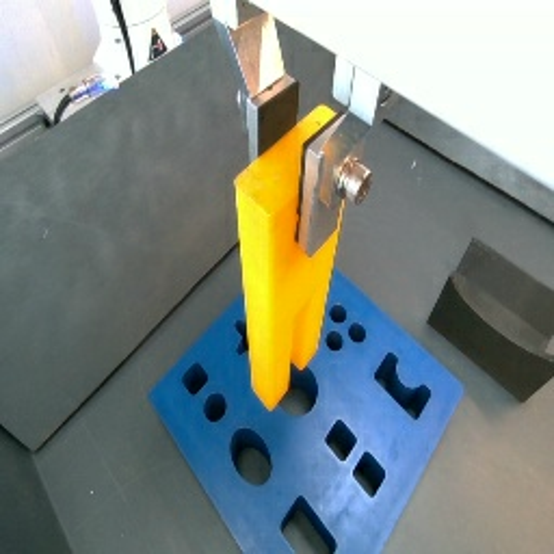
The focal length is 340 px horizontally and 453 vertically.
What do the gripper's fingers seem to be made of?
Metal

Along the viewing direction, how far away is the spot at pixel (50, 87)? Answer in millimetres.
654

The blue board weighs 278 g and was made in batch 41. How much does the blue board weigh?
278 g

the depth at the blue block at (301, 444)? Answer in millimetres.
320

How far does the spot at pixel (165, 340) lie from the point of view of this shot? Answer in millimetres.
432

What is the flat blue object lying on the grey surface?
A board with shaped cutouts

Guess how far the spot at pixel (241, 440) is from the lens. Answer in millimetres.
348

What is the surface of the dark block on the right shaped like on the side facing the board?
It has a curved, scooped-out hollow in it.

